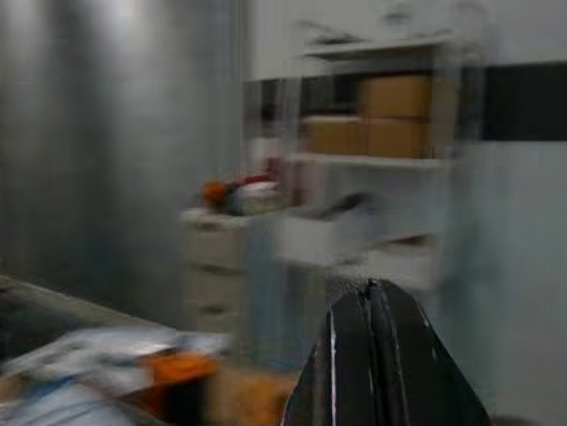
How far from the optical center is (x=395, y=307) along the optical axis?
0.293ft

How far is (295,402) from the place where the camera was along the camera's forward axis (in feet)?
0.258

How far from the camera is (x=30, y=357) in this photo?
85.1 cm

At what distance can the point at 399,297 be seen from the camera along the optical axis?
9.4 cm

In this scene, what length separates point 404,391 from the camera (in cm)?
7.1

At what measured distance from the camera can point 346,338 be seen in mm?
83

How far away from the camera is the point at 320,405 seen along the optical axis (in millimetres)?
74

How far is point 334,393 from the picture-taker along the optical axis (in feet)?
0.241
